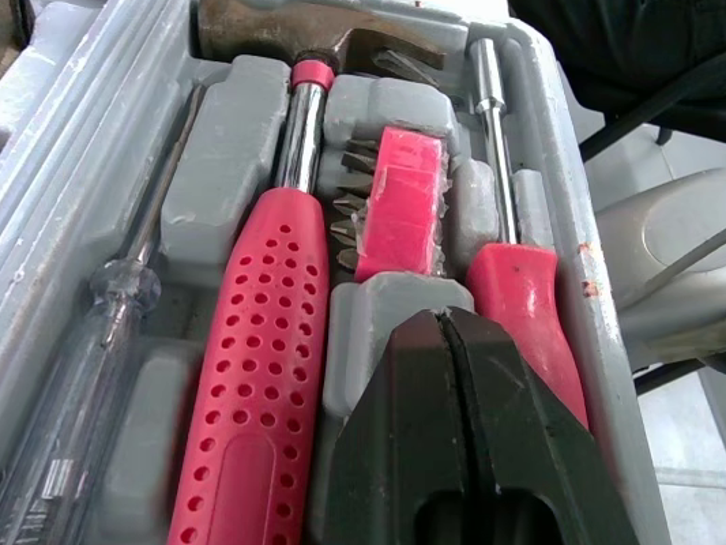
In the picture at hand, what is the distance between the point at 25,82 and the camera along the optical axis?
0.424ft

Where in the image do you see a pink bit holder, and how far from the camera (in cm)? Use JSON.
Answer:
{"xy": [401, 206], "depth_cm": 12.6}

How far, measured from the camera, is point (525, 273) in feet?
0.381

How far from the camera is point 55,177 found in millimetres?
113

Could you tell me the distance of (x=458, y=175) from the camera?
14.0 cm

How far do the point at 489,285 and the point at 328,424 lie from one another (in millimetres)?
45

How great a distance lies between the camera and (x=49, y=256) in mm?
104

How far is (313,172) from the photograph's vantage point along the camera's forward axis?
132 millimetres

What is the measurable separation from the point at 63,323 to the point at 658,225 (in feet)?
0.811

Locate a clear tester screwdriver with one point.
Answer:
(89, 354)

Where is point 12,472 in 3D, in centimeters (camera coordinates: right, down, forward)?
(-5.4, 3.1, 8.6)

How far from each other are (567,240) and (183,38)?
11.7 centimetres

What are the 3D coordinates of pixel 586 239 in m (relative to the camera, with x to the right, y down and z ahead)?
(0.054, -0.008, 0.127)

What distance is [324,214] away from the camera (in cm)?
12.8

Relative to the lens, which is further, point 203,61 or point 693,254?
point 693,254

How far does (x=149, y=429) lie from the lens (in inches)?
3.76

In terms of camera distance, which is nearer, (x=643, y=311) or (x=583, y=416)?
(x=583, y=416)

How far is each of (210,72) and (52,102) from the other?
0.041m

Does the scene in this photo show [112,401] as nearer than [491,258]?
Yes

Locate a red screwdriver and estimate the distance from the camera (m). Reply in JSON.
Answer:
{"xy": [518, 303], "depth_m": 0.112}

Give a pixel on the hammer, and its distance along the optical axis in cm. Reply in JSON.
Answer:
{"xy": [260, 354], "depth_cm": 9.9}
